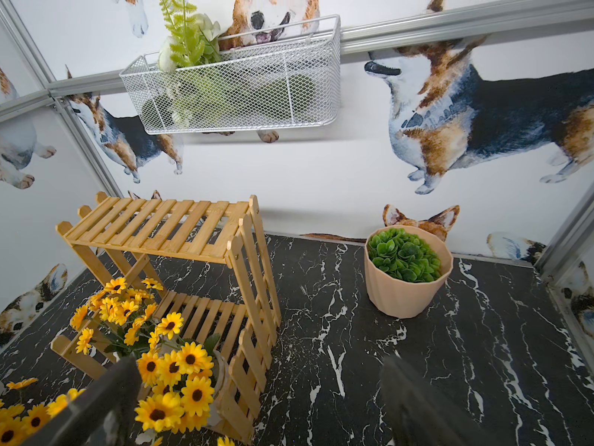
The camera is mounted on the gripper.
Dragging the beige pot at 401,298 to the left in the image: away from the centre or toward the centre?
toward the centre
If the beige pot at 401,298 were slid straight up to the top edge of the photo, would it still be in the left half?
no
